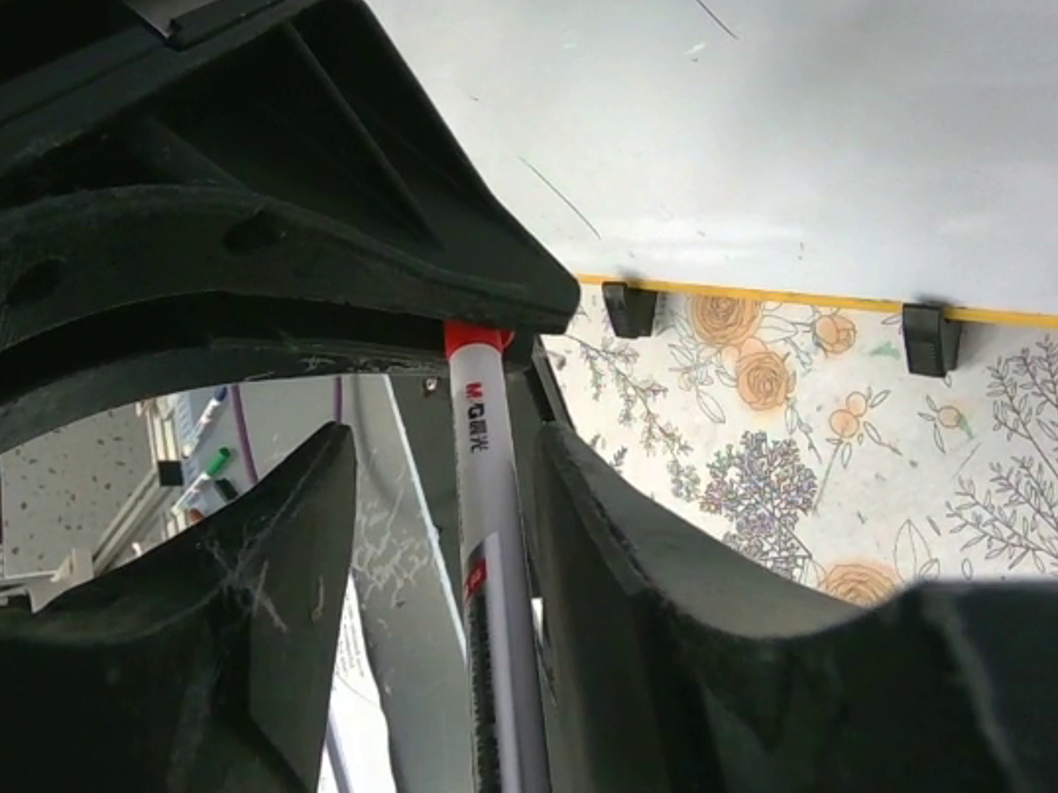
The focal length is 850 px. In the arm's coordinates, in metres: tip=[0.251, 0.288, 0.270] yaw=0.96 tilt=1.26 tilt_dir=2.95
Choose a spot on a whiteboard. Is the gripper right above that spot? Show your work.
Whiteboard: at (803, 79)
Where the gripper would land: (462, 435)
Offset right in the picture: about -0.009 m (measured in the arm's xy plane; from this camera angle, the point appears right of the landing spot)
Offset up in the picture: about 0.119 m
Picture right, in the arm's axes = (cos(yaw), sin(yaw)) = (cos(0.96), sin(0.96)) = (0.574, 0.819)
Picture up, in the arm's axes = (-sin(yaw), cos(yaw)) = (-0.819, 0.574)
Move = offset right * picture right + offset up * picture up = -0.009 * (0.574, 0.819) + 0.119 * (-0.819, 0.574) = (-0.103, 0.061) m
Goal = tip + move = (0.251, 0.288) + (-0.103, 0.061) = (0.148, 0.349) m
Length of the move = sqrt((-0.103)^2 + 0.061^2) = 0.120 m
Lined up (within 0.02 m)? 0.120 >= 0.02, so no
